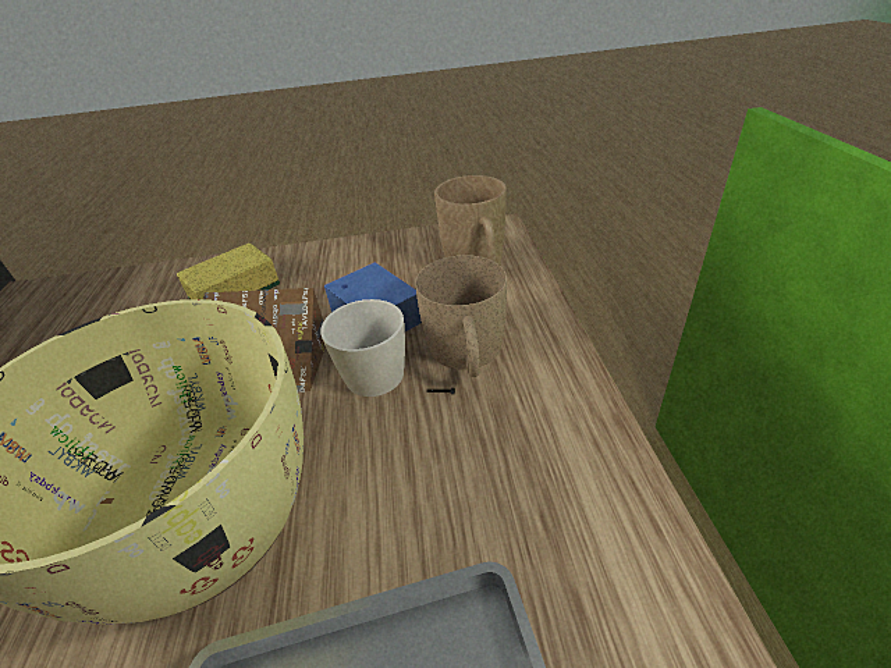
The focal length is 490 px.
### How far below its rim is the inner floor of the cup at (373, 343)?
about 0.063 m

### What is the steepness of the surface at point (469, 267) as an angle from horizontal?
about 90°

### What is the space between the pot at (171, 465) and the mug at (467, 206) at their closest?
about 0.263 m

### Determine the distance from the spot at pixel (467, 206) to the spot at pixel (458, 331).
about 0.163 m

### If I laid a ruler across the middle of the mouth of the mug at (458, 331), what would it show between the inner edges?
about 0.087 m

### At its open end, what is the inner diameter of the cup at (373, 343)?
about 0.073 m

